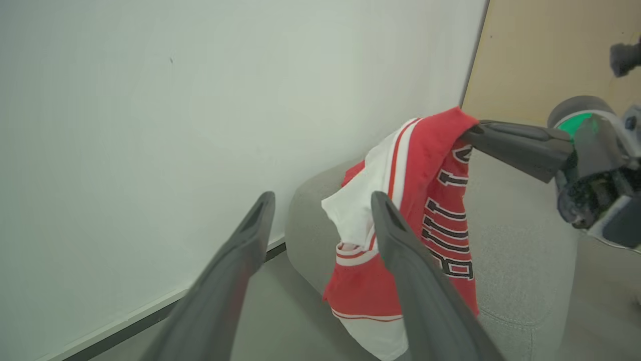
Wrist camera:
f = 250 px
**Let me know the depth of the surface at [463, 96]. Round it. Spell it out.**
one hundred thirty-four centimetres

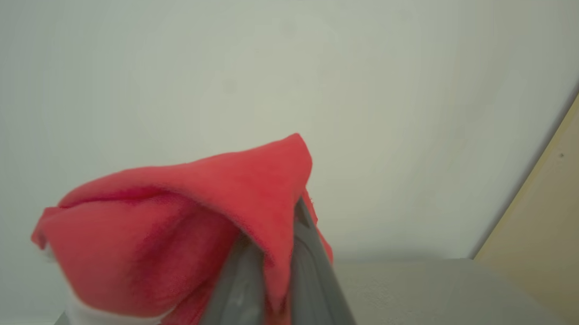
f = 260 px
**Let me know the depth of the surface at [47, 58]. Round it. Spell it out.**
thirty-six centimetres

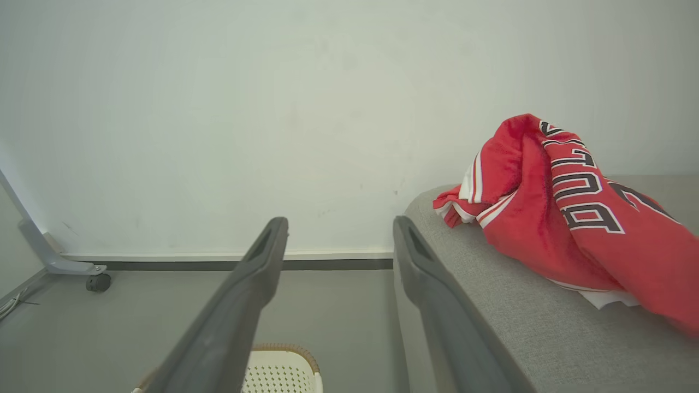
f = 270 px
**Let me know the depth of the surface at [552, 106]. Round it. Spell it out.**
fifty-five centimetres

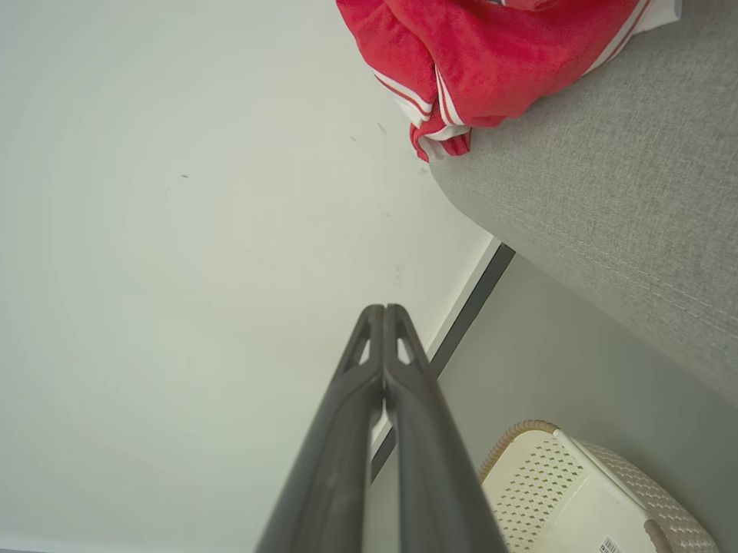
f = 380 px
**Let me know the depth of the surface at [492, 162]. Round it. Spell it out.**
thirty centimetres

